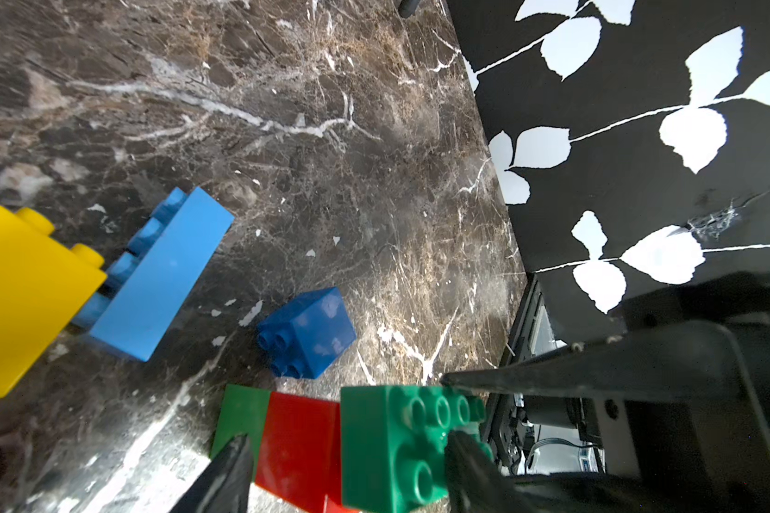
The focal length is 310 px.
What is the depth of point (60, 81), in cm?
12.6
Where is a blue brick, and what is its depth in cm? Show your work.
Pixel: (306, 334)
Edges: (268, 356), (348, 316)
Span in pixels = sqrt((348 - 268)^2 + (356 - 316)^2) = 89 px
Physical span: about 4.8 cm
Depth = focal length * physical span / span in pixels = 310 * 4.8 / 89 = 16.7 cm
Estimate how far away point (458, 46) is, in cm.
52.5
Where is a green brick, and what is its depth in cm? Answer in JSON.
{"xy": [398, 421], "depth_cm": 9.1}
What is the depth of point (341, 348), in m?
0.174
